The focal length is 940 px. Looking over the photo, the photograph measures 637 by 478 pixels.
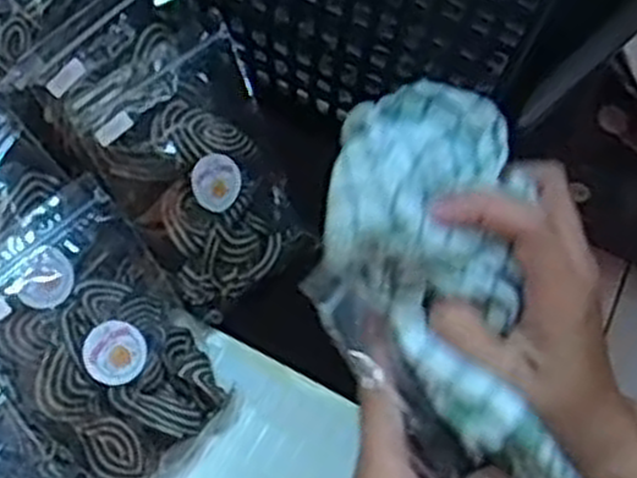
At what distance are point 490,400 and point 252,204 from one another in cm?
20.7

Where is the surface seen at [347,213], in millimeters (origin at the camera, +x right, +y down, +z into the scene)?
(10, -9, 320)

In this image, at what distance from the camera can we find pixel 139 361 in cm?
44.1

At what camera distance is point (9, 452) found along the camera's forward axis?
42.6 cm

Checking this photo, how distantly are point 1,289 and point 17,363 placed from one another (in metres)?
0.036

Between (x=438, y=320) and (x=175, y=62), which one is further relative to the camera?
(x=175, y=62)

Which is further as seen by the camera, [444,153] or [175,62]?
[175,62]

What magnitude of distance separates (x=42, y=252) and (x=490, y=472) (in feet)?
0.750

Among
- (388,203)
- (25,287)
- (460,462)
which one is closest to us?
(388,203)

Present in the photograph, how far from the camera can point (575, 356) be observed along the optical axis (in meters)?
0.349

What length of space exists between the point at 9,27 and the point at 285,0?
129 mm

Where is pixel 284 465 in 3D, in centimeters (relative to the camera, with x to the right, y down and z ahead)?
(-1.8, 11.3, 47.1)

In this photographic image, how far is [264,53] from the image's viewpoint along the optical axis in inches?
19.62

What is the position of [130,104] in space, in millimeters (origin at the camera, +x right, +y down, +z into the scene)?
(-93, -66, 457)

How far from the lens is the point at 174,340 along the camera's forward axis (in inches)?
18.29

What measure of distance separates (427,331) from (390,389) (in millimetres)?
24

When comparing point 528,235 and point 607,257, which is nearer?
point 528,235

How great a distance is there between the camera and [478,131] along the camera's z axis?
0.346 metres

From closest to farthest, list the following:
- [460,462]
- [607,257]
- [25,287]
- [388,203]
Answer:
[388,203], [460,462], [25,287], [607,257]

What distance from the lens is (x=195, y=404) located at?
0.460 metres

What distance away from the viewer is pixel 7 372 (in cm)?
42.7

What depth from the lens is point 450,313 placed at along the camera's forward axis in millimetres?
341

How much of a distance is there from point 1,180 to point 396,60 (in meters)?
0.196
